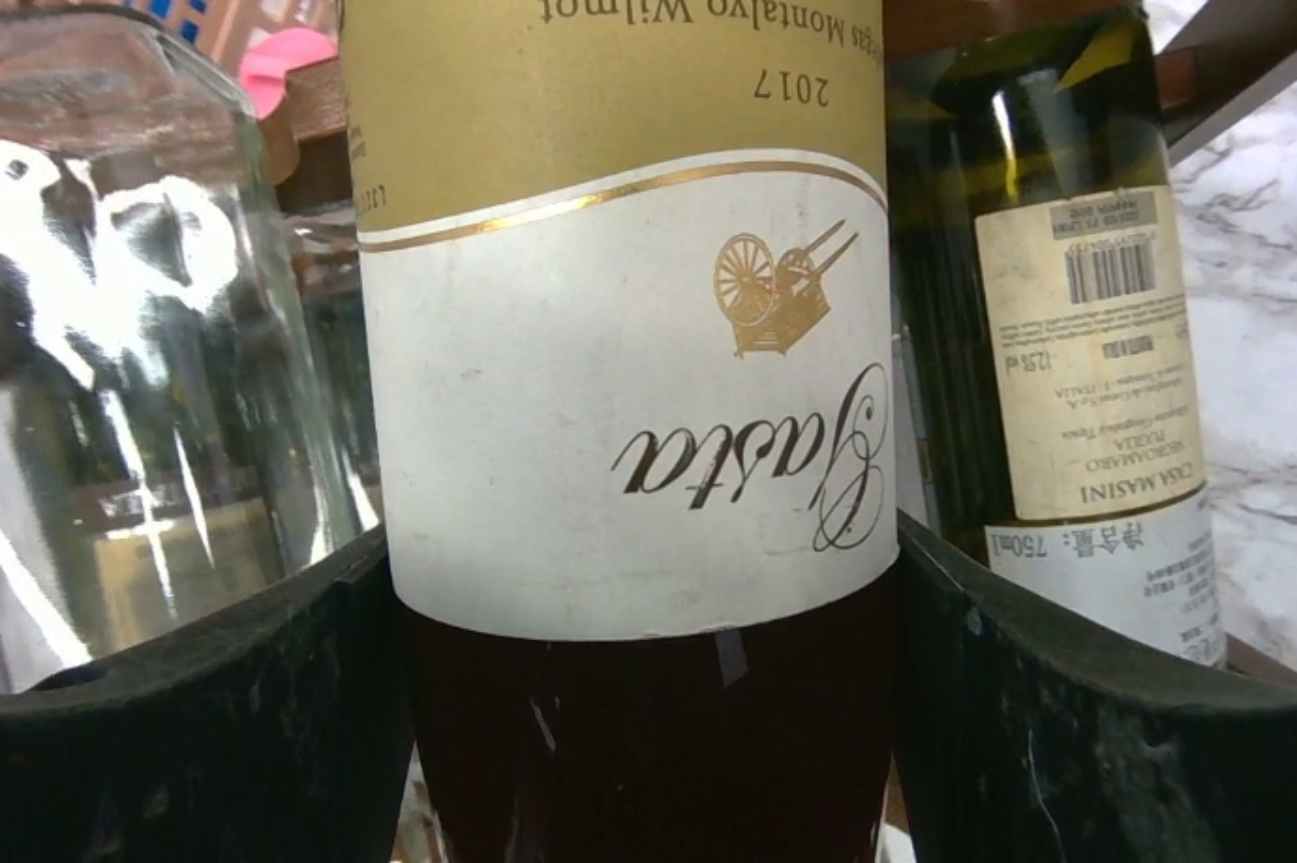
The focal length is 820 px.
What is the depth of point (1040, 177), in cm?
19.8
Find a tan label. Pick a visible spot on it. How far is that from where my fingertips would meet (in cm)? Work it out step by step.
Where the fingertips would meet: at (658, 521), depth ~ 14.9 cm
Tan label: at (547, 75), depth ~ 9.2 cm
Forward = object depth - fingertip depth = 9.2 - 14.9 = -5.7 cm
Right of the fingertips ~ -1.1 cm
Down from the fingertips ~ -5.8 cm
Straight-line distance = sqrt(forward**2 + right**2 + down**2) = sqrt((-5.7)**2 + (-1.1)**2 + (-5.8)**2) = 8.2 cm
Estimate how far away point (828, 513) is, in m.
0.105
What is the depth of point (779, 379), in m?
0.099
